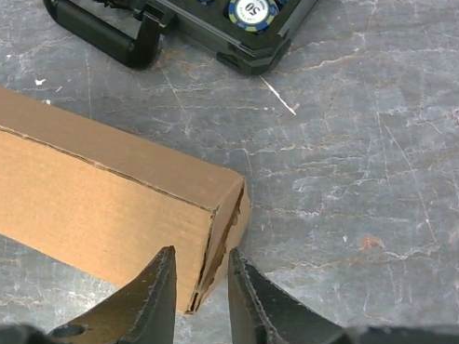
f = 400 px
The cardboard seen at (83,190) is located 6.7cm from the end effector's fingertips.
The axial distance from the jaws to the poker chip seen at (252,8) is 26.2cm.
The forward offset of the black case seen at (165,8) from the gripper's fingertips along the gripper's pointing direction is 26.6cm.
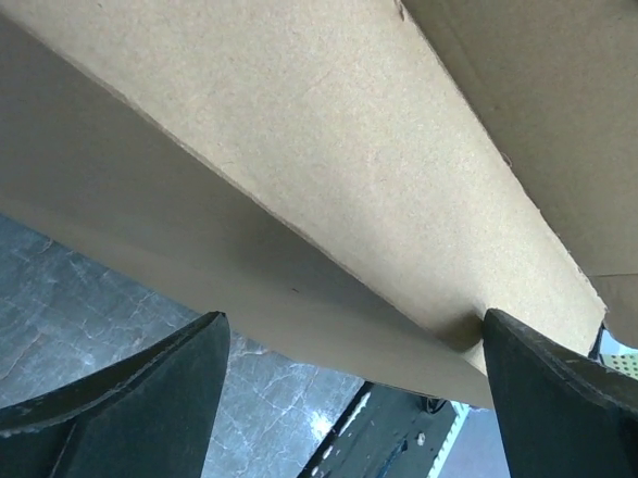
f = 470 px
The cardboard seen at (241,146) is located 7.2cm from the end effector's fingertips.
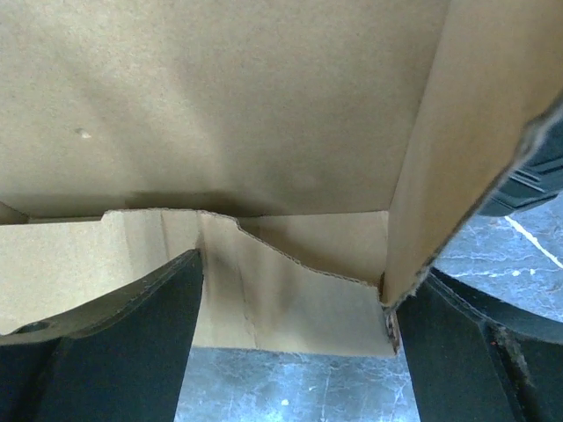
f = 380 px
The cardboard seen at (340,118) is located 6.1cm from the end effector's fingertips.
